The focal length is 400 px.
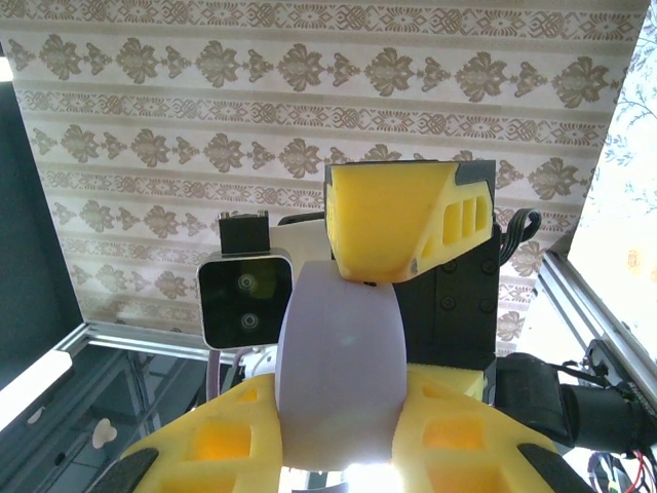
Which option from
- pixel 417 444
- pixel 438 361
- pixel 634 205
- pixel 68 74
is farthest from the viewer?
pixel 68 74

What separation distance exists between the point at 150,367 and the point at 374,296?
4.17m

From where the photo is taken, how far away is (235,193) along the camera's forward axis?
722 millimetres

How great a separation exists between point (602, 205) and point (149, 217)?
0.74m

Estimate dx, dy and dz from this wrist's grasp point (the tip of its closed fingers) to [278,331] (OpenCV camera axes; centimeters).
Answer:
(-2.5, 0.2, 8.5)

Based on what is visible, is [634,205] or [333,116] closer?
[634,205]

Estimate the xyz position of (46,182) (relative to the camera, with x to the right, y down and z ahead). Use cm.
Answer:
(-55.3, -12.4, 77.0)

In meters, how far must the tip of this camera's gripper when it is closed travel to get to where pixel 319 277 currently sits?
0.03

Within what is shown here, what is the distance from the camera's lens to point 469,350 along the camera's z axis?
0.527ft

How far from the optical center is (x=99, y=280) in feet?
2.81

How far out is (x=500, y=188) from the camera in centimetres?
64.5

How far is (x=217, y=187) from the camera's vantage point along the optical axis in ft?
2.37

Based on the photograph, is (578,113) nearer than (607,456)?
No

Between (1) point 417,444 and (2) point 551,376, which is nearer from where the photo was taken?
(1) point 417,444

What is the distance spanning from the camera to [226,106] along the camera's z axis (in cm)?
65.8

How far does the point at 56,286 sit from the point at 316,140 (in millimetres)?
3054

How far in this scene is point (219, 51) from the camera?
0.62m

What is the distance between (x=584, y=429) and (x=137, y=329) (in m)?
0.85

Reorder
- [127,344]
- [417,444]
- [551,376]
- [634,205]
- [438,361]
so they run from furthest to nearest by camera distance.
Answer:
[127,344]
[634,205]
[551,376]
[438,361]
[417,444]

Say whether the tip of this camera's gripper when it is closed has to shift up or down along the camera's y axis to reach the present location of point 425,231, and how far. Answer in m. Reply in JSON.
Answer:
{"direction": "up", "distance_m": 0.039}

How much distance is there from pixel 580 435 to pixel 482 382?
32.7cm

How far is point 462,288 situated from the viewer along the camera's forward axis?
0.16 meters

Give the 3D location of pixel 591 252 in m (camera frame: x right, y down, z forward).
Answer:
(0.343, 0.008, 0.523)

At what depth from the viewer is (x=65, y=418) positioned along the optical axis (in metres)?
2.82

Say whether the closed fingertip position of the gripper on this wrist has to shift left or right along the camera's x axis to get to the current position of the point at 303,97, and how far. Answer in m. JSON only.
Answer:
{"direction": "left", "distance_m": 0.046}

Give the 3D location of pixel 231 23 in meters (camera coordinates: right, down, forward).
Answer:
(-0.152, -0.339, 0.605)

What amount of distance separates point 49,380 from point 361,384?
2.709ft
